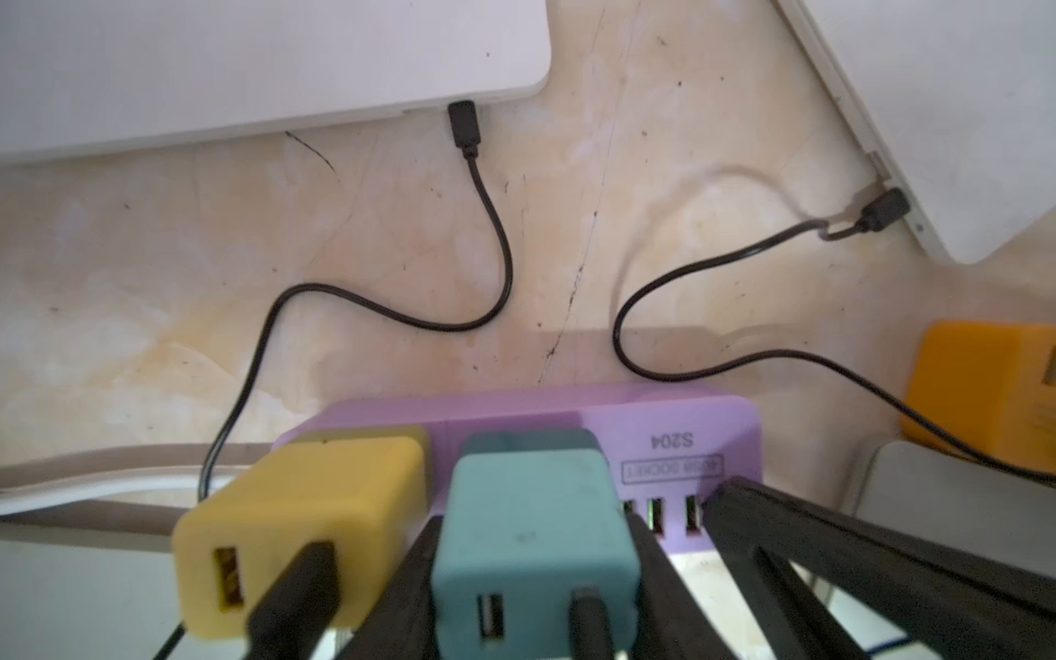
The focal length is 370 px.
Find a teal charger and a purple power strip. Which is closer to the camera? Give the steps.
Teal charger: at (533, 534), depth ≈ 7.8 cm
Purple power strip: at (680, 436), depth ≈ 12.3 cm
Compare the depths: 7.8 < 12.3
Answer: teal charger
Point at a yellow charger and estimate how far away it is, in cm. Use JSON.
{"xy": [342, 491], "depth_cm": 8.4}
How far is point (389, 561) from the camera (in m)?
0.08
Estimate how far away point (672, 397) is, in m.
0.13
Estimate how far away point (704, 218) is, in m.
0.15
